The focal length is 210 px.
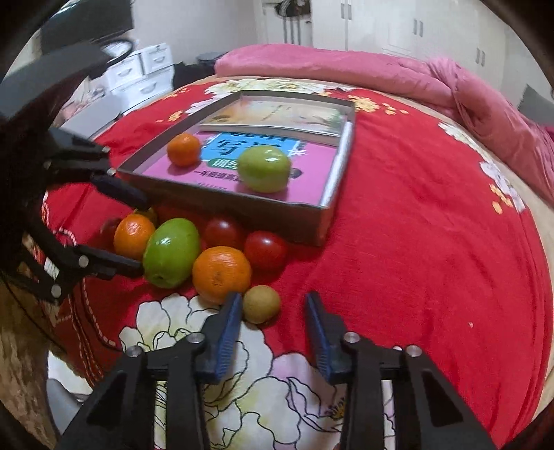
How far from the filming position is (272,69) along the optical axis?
1.865 ft

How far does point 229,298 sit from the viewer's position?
11.2 centimetres

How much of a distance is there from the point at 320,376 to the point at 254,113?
1.132ft

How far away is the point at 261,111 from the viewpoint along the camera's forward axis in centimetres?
29.8

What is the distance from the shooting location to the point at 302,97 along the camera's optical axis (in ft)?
1.050

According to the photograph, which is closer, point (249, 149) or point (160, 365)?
point (160, 365)

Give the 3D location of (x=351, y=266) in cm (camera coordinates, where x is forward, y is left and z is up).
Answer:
(13.4, -5.1, -1.6)

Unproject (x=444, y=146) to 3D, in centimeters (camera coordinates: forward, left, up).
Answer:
(23.1, -27.0, 15.2)

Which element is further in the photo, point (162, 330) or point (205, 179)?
point (205, 179)

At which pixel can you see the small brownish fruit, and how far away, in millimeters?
(260, 304), 114 millimeters

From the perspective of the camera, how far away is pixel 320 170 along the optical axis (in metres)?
0.202

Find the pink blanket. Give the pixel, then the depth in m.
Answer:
[364,73], 0.475 m

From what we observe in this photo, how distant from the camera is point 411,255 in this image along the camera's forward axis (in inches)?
5.29

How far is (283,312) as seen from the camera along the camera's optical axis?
0.122 meters

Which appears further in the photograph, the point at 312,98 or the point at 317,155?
the point at 312,98

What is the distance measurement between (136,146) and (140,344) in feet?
1.123

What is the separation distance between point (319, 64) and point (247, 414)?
821mm

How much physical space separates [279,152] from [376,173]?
107mm

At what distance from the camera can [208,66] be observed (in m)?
1.287
